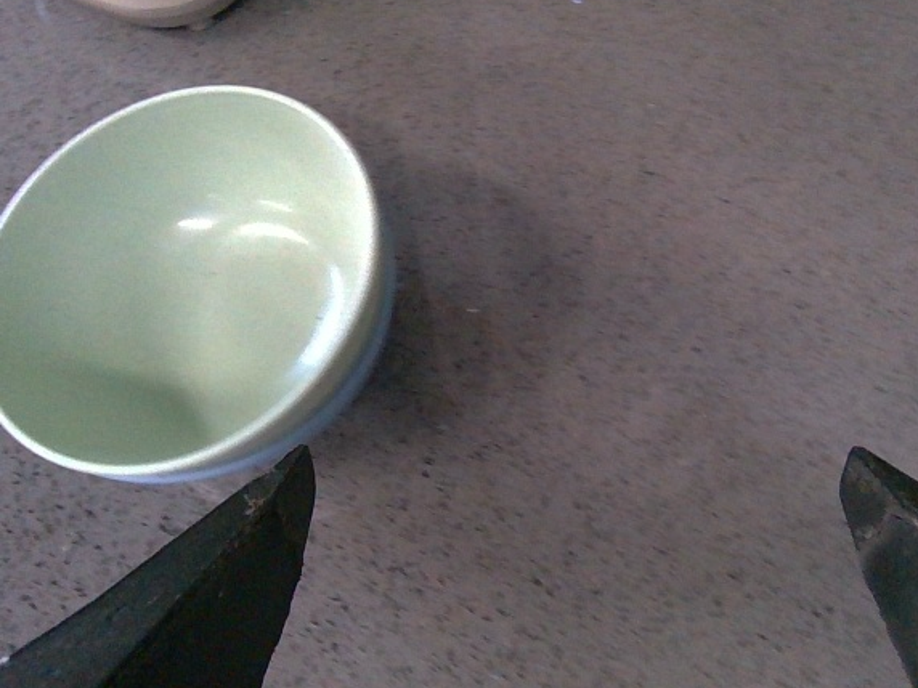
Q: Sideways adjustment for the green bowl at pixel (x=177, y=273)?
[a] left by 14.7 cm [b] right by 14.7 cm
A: a
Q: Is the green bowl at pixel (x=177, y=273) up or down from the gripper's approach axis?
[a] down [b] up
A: a
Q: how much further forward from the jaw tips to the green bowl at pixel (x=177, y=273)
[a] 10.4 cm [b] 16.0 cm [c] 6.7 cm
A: b
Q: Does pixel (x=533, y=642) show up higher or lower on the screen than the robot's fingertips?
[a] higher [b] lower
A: b
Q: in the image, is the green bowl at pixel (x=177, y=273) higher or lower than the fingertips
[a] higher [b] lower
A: a
